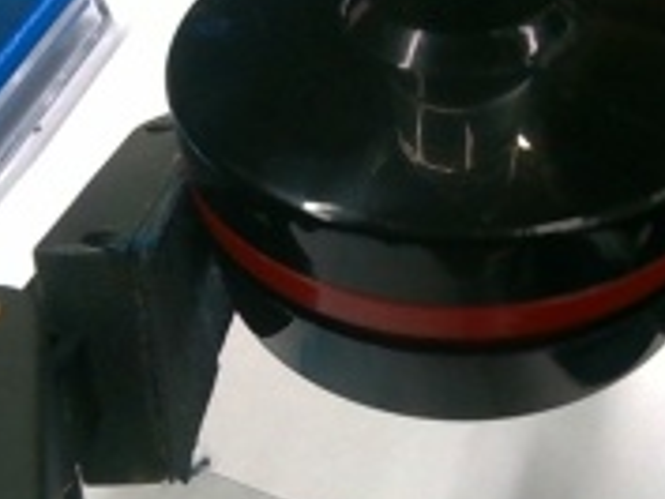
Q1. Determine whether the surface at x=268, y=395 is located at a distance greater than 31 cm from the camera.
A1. nope

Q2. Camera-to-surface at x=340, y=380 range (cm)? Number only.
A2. 7.2

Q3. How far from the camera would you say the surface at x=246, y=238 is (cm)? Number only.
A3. 6.7

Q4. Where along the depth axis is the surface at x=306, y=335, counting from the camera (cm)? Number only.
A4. 7.0

